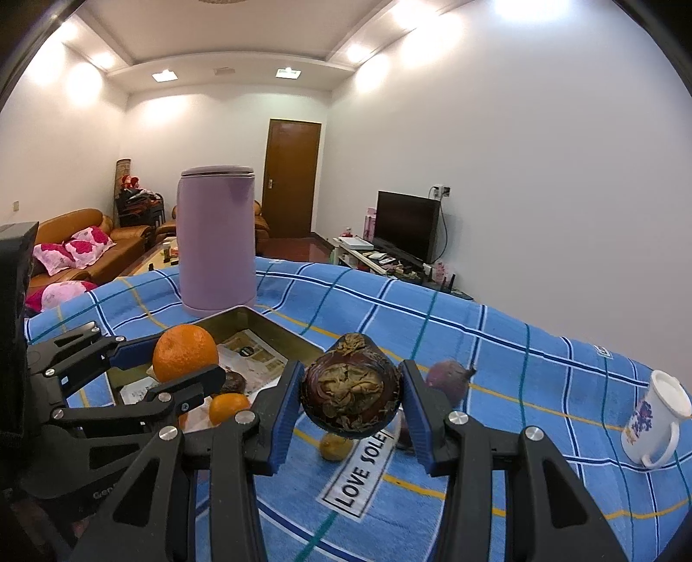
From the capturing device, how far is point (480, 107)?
123.9cm

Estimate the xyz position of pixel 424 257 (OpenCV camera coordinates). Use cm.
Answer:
(52.0, -27.9, 176.7)

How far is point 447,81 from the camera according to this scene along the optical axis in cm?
141.7

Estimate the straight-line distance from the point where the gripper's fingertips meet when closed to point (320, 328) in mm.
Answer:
250

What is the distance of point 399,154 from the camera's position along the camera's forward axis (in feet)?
6.955

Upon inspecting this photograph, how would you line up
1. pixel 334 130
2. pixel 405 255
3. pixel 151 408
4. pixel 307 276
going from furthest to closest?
pixel 334 130
pixel 405 255
pixel 307 276
pixel 151 408

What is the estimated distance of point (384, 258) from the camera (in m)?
2.048

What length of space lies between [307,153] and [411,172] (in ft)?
8.680

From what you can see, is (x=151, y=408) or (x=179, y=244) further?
(x=179, y=244)

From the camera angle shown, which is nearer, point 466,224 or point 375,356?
point 375,356

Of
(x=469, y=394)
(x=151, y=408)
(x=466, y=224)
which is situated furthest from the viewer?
(x=466, y=224)

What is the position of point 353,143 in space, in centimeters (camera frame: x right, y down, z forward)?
(5.3, -193.6, 293.9)

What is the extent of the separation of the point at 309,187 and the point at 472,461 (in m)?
4.604

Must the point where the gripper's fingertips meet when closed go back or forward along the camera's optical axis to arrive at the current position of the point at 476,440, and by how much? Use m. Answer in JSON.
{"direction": "back", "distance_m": 0.069}

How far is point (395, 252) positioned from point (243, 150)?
3.228m

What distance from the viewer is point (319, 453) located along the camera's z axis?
194mm

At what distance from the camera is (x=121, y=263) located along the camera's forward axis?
1848 mm

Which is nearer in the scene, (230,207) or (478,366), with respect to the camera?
(478,366)

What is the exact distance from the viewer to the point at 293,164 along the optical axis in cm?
392.2

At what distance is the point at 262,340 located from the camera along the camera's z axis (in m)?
0.323

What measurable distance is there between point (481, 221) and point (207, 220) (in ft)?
5.036

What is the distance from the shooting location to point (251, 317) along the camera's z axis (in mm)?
321

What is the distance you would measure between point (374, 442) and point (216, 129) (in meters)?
4.606

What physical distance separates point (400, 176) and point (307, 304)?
2111 millimetres

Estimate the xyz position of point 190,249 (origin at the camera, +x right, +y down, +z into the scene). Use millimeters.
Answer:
(-235, -71, 338)

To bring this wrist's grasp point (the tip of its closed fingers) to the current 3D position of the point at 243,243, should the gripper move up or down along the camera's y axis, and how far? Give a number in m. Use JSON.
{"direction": "up", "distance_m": 0.118}

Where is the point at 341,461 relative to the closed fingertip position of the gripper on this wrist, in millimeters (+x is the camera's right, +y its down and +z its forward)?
(-7, 99, 60)
